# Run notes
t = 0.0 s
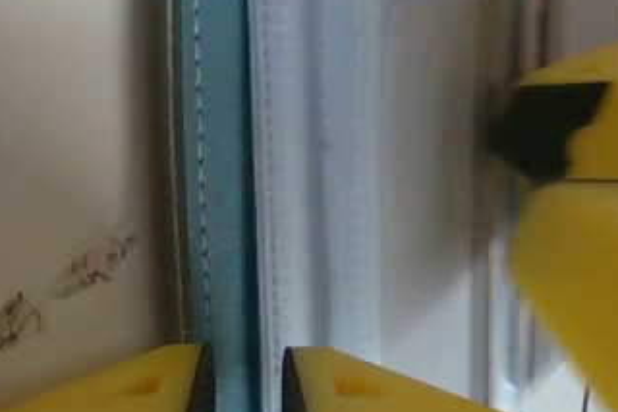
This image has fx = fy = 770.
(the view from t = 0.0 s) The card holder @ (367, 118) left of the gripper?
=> No.
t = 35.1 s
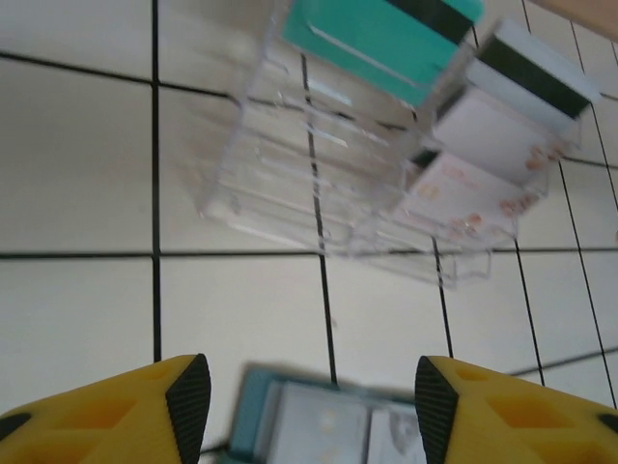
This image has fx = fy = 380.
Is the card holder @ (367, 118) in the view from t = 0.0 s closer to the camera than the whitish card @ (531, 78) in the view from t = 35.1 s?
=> Yes.
